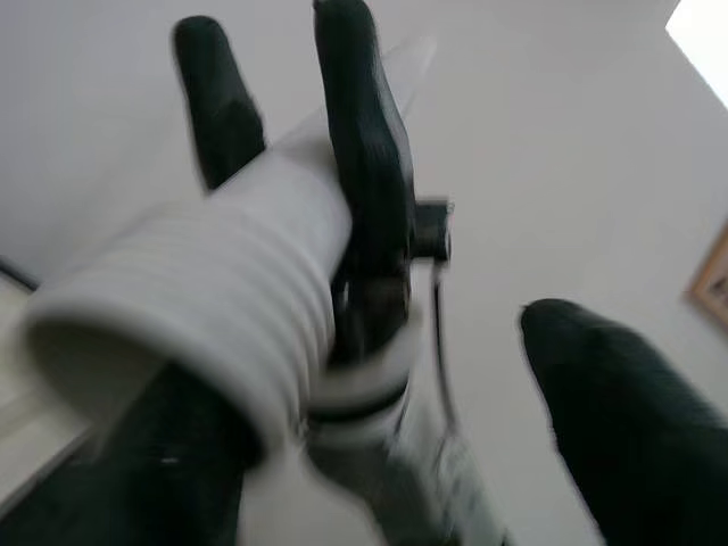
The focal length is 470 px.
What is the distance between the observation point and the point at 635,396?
0.066 m

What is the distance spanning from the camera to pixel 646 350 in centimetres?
7.2

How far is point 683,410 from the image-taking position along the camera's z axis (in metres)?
0.062

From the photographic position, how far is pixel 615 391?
69mm

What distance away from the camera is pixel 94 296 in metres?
0.076

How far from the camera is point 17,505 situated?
0.070 m

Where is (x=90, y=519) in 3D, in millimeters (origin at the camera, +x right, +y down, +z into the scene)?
(-33, 29, 55)

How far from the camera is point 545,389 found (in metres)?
0.087

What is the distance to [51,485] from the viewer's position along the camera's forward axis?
6.0 centimetres

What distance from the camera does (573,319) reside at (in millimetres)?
86
